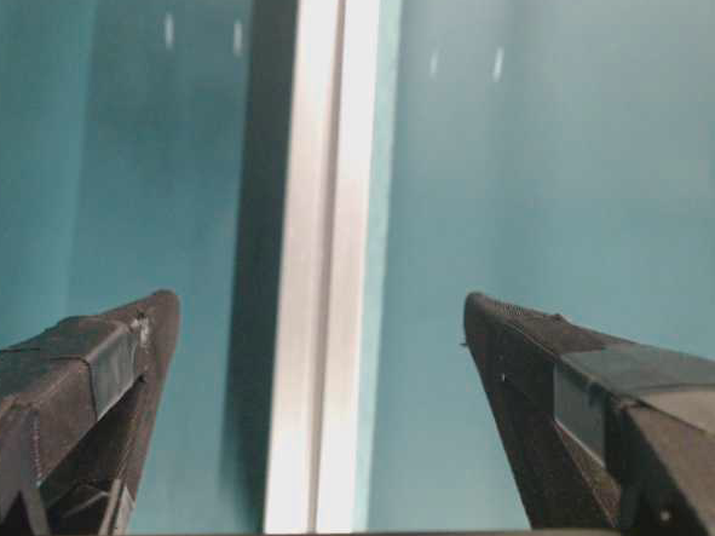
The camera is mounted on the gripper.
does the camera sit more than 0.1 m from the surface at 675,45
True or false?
True
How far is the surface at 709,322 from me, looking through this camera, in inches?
13.2 in
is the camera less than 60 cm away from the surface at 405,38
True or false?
True
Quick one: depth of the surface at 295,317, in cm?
28.8 cm
